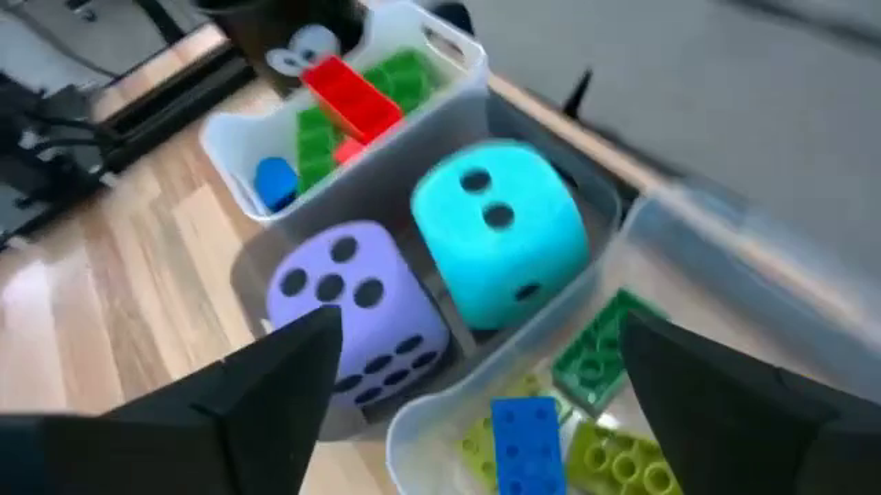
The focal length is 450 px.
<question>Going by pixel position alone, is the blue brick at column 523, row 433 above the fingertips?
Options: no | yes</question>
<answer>no</answer>
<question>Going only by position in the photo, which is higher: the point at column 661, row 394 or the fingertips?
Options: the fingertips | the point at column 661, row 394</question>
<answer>the fingertips</answer>
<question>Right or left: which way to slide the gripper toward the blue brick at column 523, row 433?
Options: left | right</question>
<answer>right</answer>
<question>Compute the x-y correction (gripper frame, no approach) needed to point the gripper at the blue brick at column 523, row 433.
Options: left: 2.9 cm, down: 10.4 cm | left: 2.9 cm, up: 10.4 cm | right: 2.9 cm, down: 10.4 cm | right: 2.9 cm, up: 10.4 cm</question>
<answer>right: 2.9 cm, down: 10.4 cm</answer>
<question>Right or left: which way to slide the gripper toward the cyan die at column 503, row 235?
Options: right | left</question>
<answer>right</answer>
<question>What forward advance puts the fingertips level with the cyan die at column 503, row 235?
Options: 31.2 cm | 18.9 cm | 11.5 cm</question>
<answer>11.5 cm</answer>
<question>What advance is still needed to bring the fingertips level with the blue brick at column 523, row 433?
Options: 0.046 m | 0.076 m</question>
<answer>0.076 m</answer>
